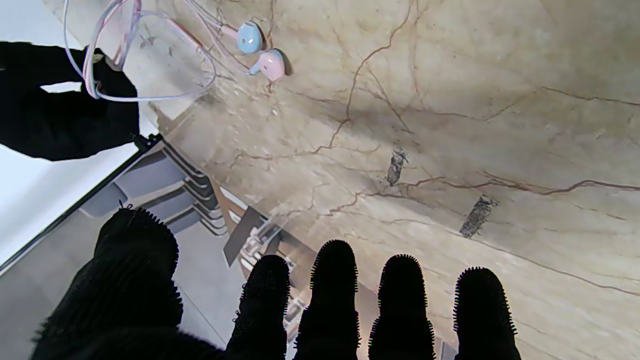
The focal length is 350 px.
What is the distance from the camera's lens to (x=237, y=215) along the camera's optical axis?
0.799 m

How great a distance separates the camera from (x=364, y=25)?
0.484 ft

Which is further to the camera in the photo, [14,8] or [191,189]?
[14,8]

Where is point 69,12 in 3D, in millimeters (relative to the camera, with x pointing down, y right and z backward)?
(-251, -377, -532)

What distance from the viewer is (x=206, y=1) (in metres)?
0.225

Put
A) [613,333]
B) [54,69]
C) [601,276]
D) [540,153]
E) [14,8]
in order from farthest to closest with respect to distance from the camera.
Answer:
[14,8] > [54,69] > [613,333] > [601,276] > [540,153]

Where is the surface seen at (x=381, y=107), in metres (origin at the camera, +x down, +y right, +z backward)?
(-0.037, 0.032, -0.179)

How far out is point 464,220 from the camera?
0.658 feet

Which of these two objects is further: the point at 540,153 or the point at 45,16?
the point at 45,16

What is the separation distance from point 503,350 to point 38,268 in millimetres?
1051

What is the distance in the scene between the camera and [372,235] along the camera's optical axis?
1.092 ft

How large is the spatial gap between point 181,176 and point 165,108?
400mm

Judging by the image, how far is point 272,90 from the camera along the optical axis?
0.826 ft

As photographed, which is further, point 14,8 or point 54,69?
point 14,8

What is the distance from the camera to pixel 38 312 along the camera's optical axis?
2.581ft

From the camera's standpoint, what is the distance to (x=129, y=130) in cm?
26.9

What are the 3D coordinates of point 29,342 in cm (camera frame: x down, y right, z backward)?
(35.4, -63.5, -72.6)

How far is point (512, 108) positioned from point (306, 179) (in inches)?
9.38

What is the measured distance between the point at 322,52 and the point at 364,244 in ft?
0.781

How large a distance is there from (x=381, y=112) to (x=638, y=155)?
104 mm

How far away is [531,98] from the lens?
4.65 inches

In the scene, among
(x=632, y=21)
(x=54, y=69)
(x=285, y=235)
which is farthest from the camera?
(x=285, y=235)
